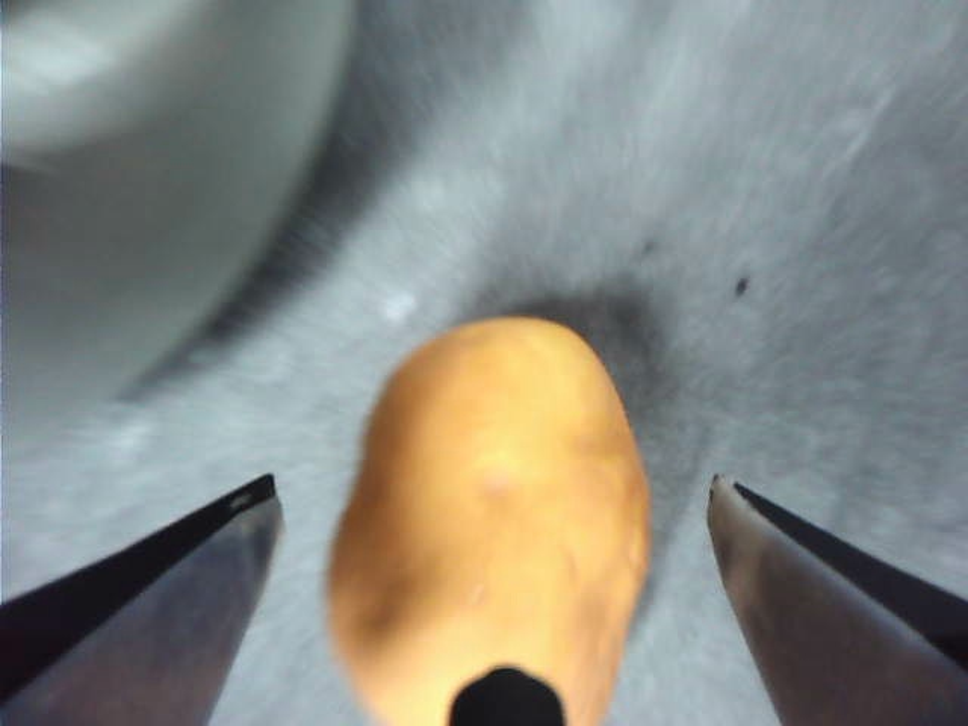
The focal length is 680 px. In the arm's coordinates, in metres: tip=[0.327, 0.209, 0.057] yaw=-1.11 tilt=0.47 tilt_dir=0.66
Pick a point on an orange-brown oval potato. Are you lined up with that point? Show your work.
Orange-brown oval potato: at (492, 548)
Going straight down, the gripper lands at: (495, 492)
Error right in the image ~ 0.002 m
Error up in the image ~ -0.008 m
Image right, in the arm's axes = (cos(yaw), sin(yaw)) = (cos(-1.11), sin(-1.11)) = (0.445, -0.896)
Image up, in the arm's axes = (-sin(yaw), cos(yaw)) = (0.896, 0.445)
Move = error right * image right + error up * image up = 0.002 * (0.445, -0.896) + (-0.008) * (0.896, 0.445) = (-0.006, -0.005) m
New position = tip + move = (0.327, 0.209) + (-0.006, -0.005) = (0.321, 0.204) m
Length of the move = sqrt((-0.006)**2 + (-0.005)**2) = 0.008 m
Lined up (within 0.02 m)? 0.008 < 0.02, so yes
